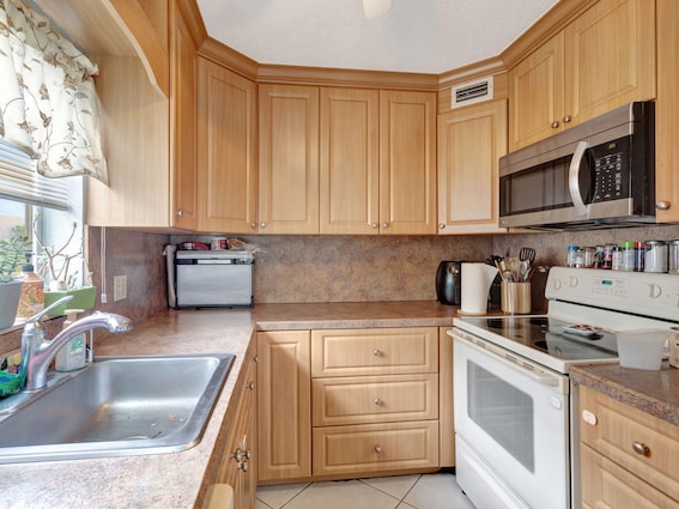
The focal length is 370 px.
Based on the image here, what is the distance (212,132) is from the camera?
1.79m

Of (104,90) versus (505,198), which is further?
(505,198)

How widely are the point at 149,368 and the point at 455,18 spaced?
1832mm

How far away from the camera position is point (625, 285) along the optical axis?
60.1 inches

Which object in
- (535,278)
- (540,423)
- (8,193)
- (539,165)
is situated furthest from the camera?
(535,278)

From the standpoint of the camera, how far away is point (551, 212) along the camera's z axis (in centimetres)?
164

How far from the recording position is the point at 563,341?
147 cm

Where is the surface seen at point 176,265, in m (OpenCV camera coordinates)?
(-0.94, 0.06, 2.08)

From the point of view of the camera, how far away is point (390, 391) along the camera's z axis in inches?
74.4

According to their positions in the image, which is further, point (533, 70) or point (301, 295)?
point (301, 295)

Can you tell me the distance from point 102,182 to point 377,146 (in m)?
1.41

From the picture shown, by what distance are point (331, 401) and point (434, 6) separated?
1.83 metres

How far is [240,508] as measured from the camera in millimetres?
1044

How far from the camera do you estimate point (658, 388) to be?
1009 millimetres

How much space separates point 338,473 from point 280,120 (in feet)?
6.19

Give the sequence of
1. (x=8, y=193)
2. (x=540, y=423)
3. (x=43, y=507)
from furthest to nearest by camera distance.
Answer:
(x=540, y=423) → (x=8, y=193) → (x=43, y=507)

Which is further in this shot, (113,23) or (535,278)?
(535,278)

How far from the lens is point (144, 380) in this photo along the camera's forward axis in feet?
3.70

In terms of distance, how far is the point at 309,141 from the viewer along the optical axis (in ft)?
6.80

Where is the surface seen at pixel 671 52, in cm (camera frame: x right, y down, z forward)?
(105, -64, 122)

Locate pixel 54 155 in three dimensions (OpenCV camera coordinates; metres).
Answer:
(-0.88, -0.31, 1.10)

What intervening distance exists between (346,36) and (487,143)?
3.09ft

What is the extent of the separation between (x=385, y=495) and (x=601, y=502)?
3.30ft
